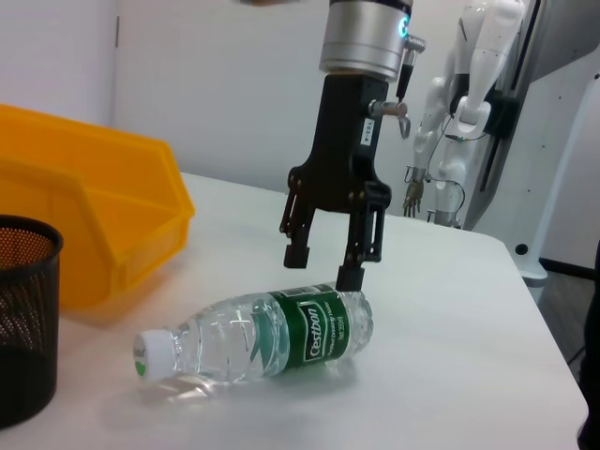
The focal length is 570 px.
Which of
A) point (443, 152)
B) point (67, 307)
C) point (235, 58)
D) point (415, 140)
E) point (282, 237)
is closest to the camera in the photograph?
point (67, 307)

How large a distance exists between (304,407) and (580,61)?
184.6cm

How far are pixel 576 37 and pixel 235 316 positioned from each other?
1849 millimetres

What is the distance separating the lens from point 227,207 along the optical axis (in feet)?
2.48

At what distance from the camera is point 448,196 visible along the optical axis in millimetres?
1943

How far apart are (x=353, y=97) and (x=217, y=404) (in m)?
0.22

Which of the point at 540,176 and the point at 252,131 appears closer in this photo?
the point at 252,131

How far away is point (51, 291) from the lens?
33.5 centimetres

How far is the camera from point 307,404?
404mm

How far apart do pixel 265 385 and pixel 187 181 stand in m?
0.47

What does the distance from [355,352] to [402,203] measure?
2444 millimetres

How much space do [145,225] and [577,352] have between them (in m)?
2.04

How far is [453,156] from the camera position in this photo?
1.93 meters

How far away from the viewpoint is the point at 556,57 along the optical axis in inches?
74.36

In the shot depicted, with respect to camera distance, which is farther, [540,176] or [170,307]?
[540,176]

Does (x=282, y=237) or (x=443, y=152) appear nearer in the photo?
(x=282, y=237)

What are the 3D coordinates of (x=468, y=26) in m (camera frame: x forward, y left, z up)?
(2.000, -0.606, 0.698)

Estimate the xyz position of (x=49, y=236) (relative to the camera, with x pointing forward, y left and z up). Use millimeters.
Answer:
(358, 152, -6)

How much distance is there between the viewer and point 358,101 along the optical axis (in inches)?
13.78

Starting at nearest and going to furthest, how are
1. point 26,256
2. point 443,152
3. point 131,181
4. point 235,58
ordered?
1. point 26,256
2. point 131,181
3. point 235,58
4. point 443,152

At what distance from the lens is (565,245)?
9.643 feet

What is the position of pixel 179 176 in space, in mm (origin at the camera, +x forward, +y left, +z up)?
(546, 109, 49)

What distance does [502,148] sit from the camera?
2072mm
